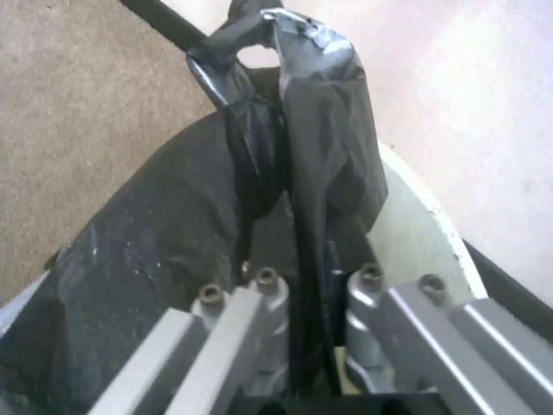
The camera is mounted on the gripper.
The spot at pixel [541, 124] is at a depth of 14 in.
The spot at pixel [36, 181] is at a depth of 17 in.
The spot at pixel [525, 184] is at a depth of 16 in.
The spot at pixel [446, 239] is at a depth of 9 in.
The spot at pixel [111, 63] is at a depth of 21 in.
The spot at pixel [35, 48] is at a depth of 20 in.
